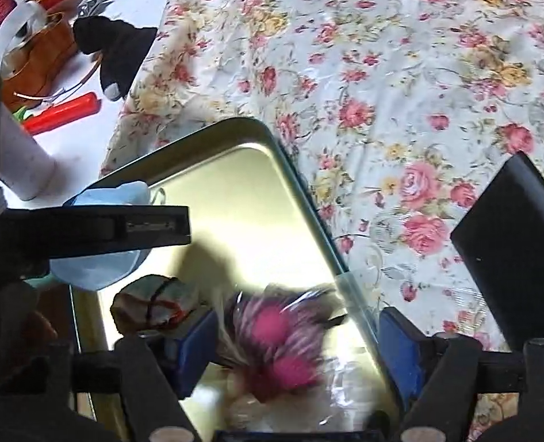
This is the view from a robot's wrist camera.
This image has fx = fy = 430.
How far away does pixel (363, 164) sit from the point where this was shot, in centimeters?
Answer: Approximately 27.4 centimeters.
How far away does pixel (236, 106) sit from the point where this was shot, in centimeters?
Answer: Approximately 40.6 centimeters.
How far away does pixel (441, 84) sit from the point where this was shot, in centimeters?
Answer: Approximately 27.1 centimeters.
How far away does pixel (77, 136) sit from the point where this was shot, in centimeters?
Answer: Approximately 46.4 centimeters.
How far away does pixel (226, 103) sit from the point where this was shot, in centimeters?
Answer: Approximately 40.5 centimeters.
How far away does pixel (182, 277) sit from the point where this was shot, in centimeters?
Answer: Approximately 33.2 centimeters.
